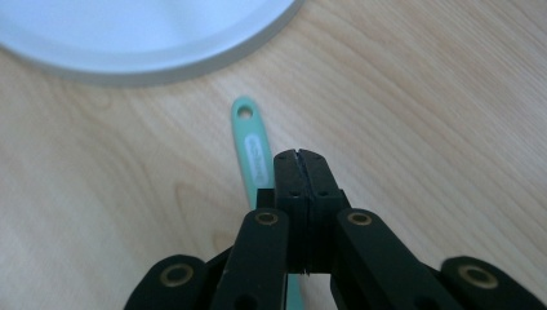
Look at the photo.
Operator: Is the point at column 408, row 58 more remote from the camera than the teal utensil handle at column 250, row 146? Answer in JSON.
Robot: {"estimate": true}
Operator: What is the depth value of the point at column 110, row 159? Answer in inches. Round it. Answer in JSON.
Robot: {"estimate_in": 5}
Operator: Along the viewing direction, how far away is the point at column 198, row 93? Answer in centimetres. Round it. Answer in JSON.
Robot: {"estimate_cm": 14}
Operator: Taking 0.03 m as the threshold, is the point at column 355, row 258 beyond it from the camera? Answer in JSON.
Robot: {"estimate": true}
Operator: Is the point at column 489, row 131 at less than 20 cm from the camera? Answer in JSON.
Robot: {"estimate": true}
